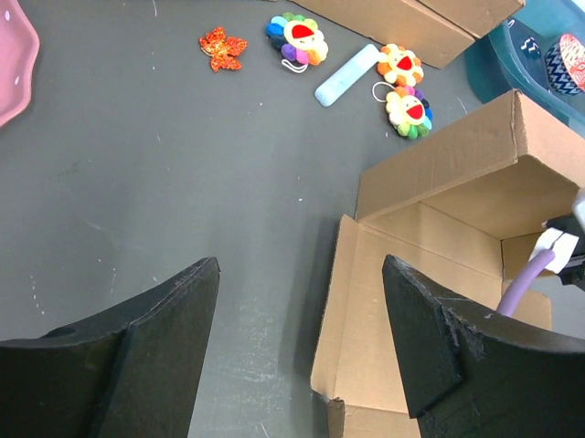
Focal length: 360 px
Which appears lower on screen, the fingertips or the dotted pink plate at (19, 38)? The fingertips are lower in the image.
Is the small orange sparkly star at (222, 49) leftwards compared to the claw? yes
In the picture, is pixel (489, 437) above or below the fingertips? In the picture, pixel (489, 437) is below the fingertips.
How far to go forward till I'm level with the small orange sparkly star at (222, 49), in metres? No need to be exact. The forward offset of the small orange sparkly star at (222, 49) from the gripper's fingertips along the tool axis is 0.27 metres.
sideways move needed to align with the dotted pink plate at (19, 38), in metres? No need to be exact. Measured left/right from the fingertips, the dotted pink plate at (19, 38) sits 0.21 metres to the left.
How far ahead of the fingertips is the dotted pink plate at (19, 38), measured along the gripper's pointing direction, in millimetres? The forward offset of the dotted pink plate at (19, 38) from the gripper's fingertips along the tool axis is 188 millimetres.
